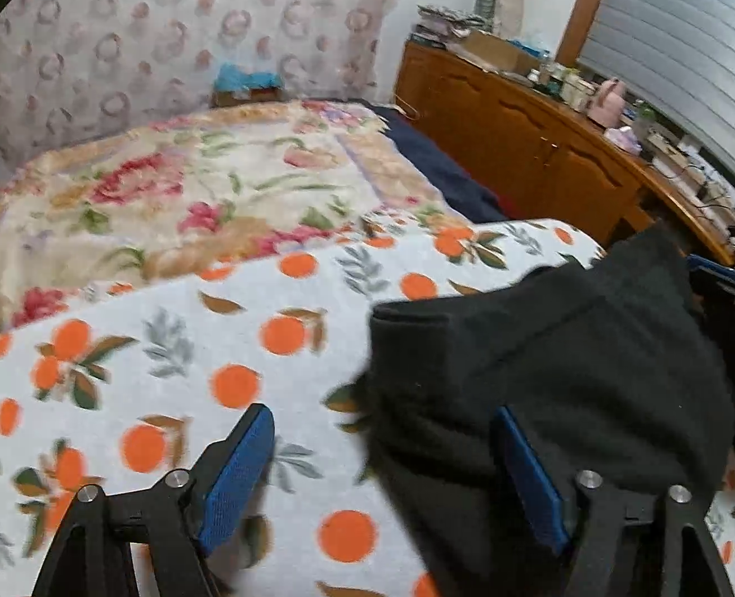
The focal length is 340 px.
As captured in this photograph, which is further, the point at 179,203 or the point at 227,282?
the point at 179,203

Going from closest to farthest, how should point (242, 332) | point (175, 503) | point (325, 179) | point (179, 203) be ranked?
point (175, 503) → point (242, 332) → point (179, 203) → point (325, 179)

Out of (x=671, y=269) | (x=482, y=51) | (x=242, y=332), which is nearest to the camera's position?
(x=242, y=332)

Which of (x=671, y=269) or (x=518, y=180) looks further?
(x=518, y=180)

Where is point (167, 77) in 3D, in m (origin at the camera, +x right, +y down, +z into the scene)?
(-0.944, -1.054, 1.164)

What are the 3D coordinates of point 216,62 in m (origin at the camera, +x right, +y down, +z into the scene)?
(-0.721, -1.130, 1.233)

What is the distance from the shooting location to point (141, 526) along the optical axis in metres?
0.05

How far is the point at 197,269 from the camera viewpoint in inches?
19.52

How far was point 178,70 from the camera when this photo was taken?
3.821ft

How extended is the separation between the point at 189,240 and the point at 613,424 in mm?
620

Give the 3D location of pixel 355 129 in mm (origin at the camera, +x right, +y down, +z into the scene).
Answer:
(-40, -504, 940)

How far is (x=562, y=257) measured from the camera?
24.0 cm

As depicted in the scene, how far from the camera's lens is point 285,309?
0.16 m

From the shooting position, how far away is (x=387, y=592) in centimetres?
8.8

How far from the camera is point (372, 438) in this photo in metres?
0.13

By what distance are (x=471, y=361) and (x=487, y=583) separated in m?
0.09

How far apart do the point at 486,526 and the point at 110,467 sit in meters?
0.15

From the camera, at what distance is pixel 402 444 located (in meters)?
0.12

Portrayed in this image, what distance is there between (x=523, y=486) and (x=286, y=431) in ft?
0.29

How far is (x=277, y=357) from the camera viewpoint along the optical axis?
143 mm

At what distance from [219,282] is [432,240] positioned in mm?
130

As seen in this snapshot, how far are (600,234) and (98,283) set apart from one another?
4.443 ft

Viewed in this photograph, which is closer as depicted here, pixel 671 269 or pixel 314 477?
pixel 314 477
